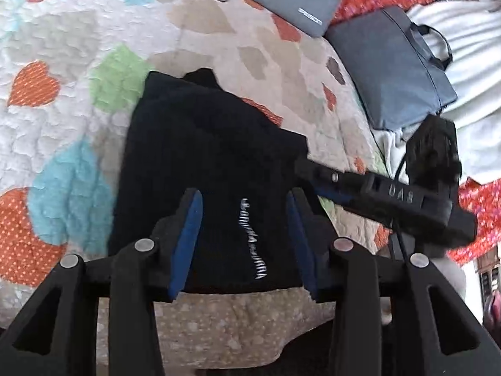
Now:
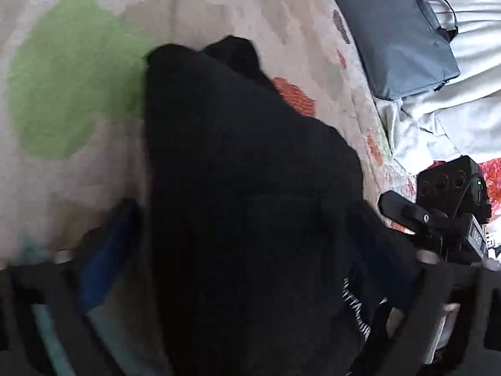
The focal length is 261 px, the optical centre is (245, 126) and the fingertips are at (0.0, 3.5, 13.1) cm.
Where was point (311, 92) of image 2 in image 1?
[279, 112]
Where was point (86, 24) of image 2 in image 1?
[129, 62]
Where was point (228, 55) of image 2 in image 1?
[198, 78]
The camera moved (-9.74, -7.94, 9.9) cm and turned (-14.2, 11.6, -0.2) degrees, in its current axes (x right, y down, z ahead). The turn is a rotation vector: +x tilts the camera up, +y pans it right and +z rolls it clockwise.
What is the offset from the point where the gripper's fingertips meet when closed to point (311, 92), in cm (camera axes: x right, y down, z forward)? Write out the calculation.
Match in image 1: (279, 112)
Lens distortion: small
Corrected for the turn = (279, 112) rotated by (14.2, -11.6, 0.2) degrees = (226, 45)
Parallax in x = 226 − 311 = -85 px
Pixels from centre = 226 − 245 = -19 px
Depth = (focal length × move right − pixels from centre × move ahead) ÷ parallax = (261 × (-9.74) − (-19) × 9.9) ÷ (-85) = (-2542.14 − (-188.1)) ÷ (-85) = -2354.04 ÷ (-85) = 27.7 cm
Right of the camera ≈ 7.2 cm
Down from the camera ≈ -3.6 cm
From the fingertips = (right, down, depth) − fingertips = (7.2, -3.6, 27.7) − (0.0, 3.5, 13.1) = (7.2, -7.1, 14.6) cm
Between the fingers? no
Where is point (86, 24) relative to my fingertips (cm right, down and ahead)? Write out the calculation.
Match in image 1: (129, 62)
Lens distortion: large, but it mostly cancels out here
Corrected for the turn = (129, 62) rotated by (14.2, -11.6, 0.2) degrees = (41, -28)
Parallax in y = -28 − 24 = -52 px
Pixels from centre = -28 − 126 = -154 px
Depth = (focal length × move down − pixels from centre × move ahead) ÷ parallax = (261 × (-7.94) − (-154) × 9.9) ÷ (-52) = (-2072.34 − (-1524.6)) ÷ (-52) = -547.74 ÷ (-52) = 10.5 cm
Right of the camera ≈ -7.8 cm
Down from the camera ≈ -5.1 cm
From the fingertips = (right, down, depth) − fingertips = (-7.8, -5.1, 10.5) − (0.0, 3.5, 13.1) = (-7.8, -8.6, -2.6) cm
Between the fingers? no
